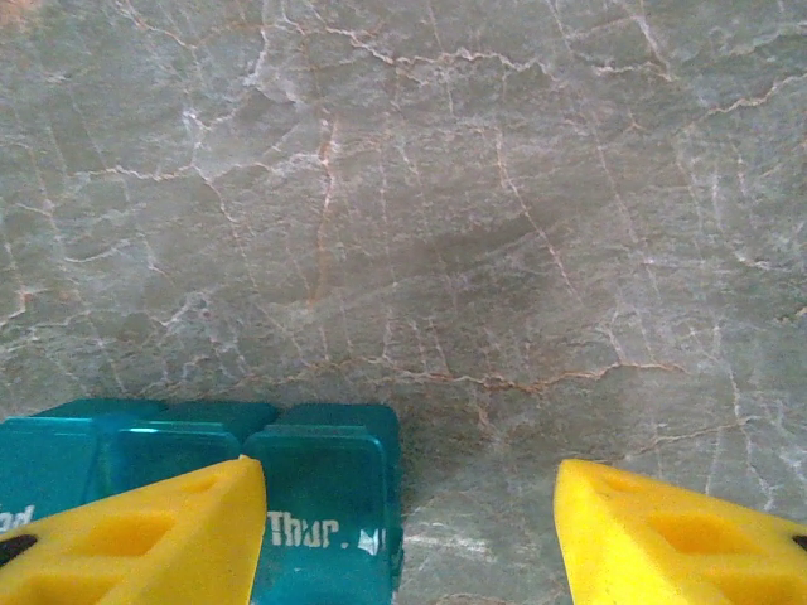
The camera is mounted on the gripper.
Laterally, the small teal plastic pill box at x=332, y=551 lies away from the gripper tips by 0.6in to the left.
From where the picture was taken, the small teal plastic pill box at x=332, y=551 is about 3.7in away.
